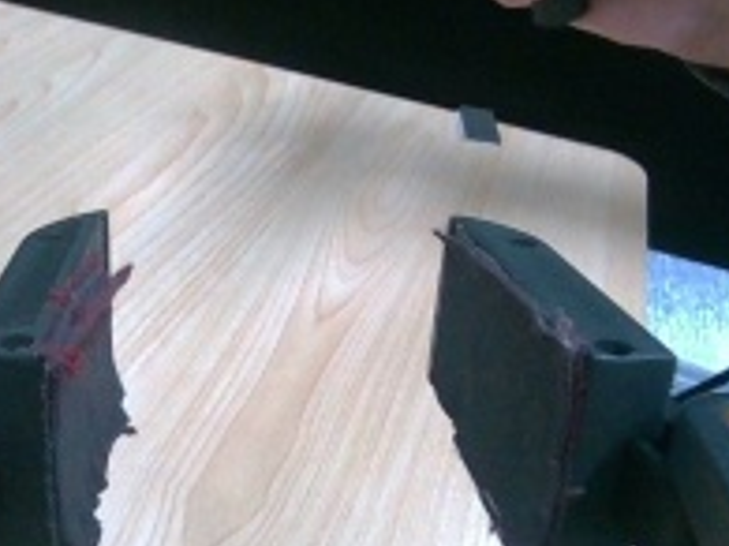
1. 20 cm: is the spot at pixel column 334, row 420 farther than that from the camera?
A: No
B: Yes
B
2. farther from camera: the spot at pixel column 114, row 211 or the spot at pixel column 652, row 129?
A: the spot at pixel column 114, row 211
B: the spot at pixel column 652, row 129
B
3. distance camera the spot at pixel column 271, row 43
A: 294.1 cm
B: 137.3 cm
B
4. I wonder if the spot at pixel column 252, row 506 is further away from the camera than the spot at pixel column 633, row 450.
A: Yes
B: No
A
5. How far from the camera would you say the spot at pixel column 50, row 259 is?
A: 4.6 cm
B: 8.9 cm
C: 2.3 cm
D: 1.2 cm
B
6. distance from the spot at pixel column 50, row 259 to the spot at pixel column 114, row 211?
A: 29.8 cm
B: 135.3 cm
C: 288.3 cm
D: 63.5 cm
A
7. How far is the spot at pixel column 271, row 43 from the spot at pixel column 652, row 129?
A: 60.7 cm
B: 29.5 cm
A
